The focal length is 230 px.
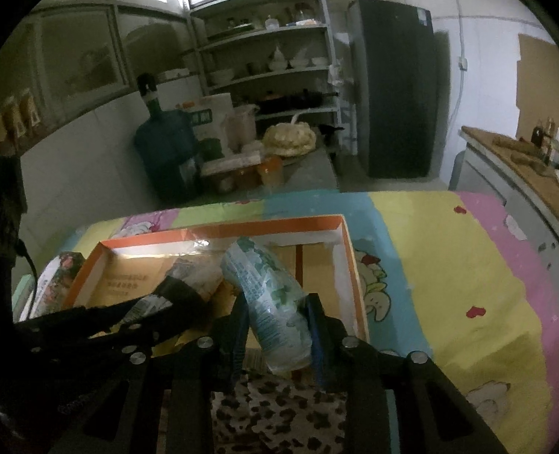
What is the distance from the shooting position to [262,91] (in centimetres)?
168.7

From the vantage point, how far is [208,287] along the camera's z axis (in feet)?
0.546

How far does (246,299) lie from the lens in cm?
11.3

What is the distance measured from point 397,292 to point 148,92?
989 millimetres

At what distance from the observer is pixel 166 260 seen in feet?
0.726

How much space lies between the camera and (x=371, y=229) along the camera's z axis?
21.5 cm

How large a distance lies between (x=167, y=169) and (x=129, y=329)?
906 millimetres

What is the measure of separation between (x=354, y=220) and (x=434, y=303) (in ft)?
0.394

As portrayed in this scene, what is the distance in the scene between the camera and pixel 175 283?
0.157 m

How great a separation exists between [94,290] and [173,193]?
0.784 meters

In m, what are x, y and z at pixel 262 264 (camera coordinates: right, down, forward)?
(-0.009, 0.020, 0.118)

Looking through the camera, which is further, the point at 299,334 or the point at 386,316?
the point at 386,316

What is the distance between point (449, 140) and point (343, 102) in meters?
0.962

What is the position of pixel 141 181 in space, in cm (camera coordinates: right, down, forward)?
(-60.2, -20.8, 84.6)

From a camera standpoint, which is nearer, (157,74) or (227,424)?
(227,424)

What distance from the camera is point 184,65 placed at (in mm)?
1318

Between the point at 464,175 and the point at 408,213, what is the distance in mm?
873

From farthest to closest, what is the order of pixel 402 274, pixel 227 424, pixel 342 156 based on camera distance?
pixel 342 156 → pixel 402 274 → pixel 227 424

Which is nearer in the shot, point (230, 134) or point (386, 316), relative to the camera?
point (386, 316)

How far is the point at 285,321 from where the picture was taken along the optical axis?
0.098 meters

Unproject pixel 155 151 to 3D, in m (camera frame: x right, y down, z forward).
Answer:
(-0.506, -0.317, 0.796)

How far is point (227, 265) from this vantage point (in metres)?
0.126

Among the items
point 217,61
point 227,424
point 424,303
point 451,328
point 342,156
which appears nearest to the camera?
point 227,424
